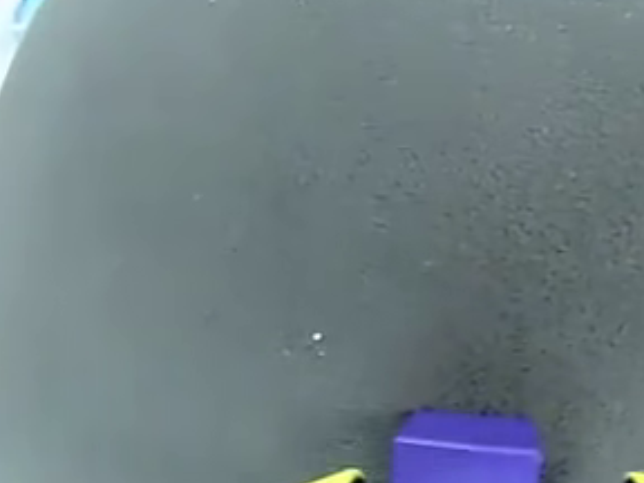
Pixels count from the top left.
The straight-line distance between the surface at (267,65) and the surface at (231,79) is 1.3 centimetres.
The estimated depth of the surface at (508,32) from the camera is 12.1 centimetres.
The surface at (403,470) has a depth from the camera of 8.6 centimetres.
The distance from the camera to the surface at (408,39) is 13.1 centimetres.
